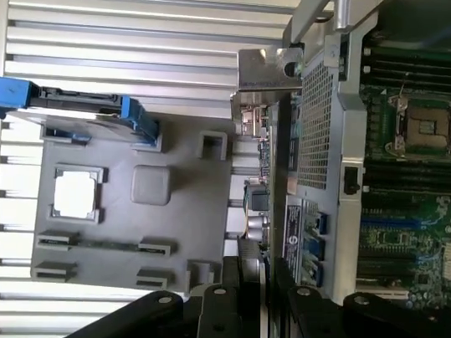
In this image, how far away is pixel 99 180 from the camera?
37.4 cm

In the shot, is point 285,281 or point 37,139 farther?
point 37,139

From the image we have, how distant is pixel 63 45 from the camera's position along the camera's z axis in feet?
1.276

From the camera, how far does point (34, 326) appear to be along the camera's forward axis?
38.9 cm

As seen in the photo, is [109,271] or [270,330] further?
[109,271]

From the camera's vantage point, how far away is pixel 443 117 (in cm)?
38.6

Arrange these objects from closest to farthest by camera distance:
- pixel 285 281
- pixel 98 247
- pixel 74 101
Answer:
pixel 285 281 < pixel 74 101 < pixel 98 247

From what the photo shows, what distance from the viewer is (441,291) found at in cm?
38.9

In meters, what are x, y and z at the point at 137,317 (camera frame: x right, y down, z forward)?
(-0.024, 0.041, 0.091)

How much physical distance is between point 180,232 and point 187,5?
273mm

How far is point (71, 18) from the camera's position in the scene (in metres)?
0.389

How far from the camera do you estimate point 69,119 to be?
258 mm

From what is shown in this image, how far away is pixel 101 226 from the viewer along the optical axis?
0.381 metres

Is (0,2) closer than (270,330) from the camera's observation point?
No

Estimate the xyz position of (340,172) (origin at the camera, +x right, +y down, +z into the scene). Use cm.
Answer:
(8.1, 0.2, 23.1)

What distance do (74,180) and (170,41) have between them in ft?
0.647

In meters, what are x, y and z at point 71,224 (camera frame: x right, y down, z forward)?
(-0.176, 0.063, 0.377)

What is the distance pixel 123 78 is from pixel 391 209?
35.5 cm

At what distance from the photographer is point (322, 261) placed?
254 mm

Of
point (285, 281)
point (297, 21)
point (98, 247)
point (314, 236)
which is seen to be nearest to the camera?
point (285, 281)

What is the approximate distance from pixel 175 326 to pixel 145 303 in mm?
12

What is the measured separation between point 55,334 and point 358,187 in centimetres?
38.2

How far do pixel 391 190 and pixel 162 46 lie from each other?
1.056ft
